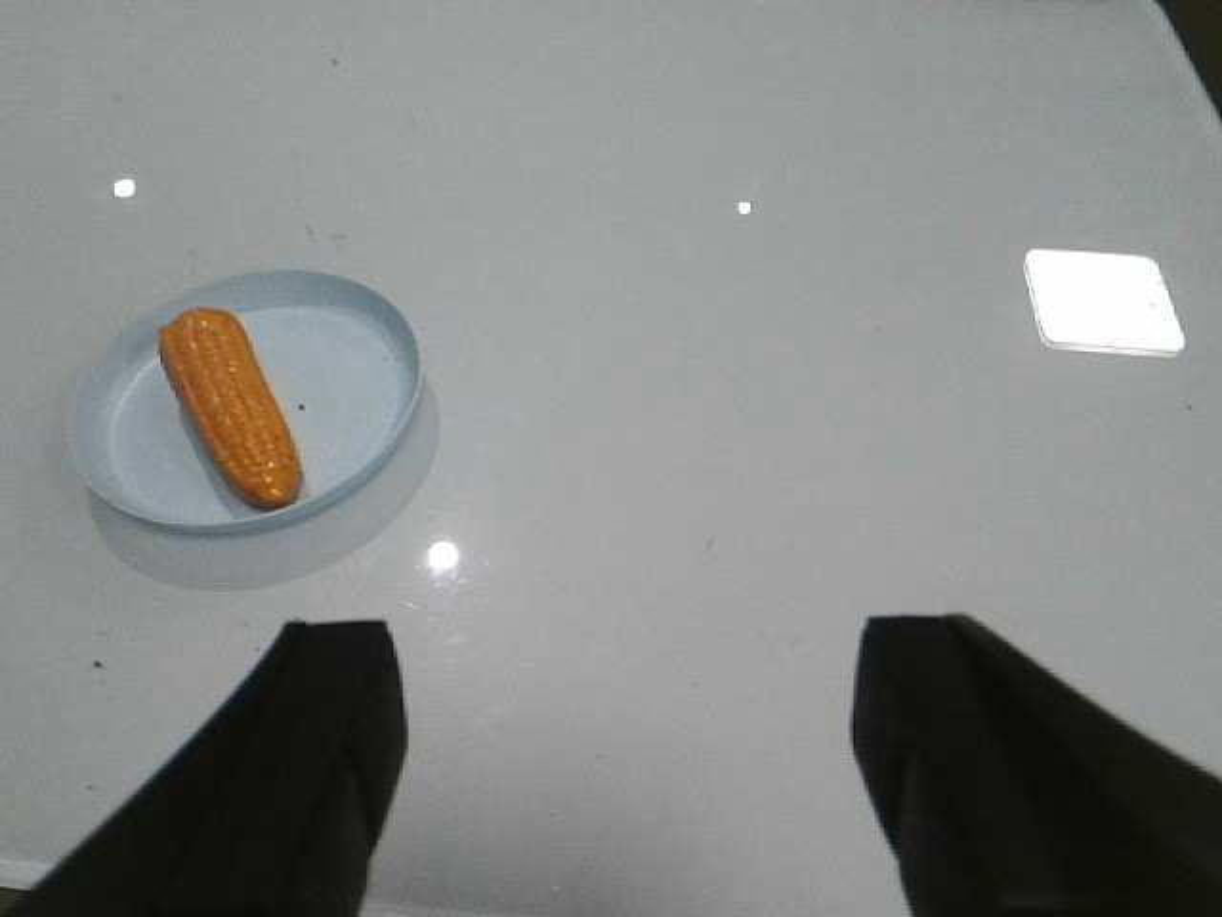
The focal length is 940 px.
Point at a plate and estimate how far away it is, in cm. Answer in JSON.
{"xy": [337, 348], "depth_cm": 55.1}
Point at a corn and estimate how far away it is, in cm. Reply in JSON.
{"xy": [210, 362], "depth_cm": 49.0}
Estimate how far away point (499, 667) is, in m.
0.42
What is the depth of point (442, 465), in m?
0.50
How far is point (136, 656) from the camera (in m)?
0.43
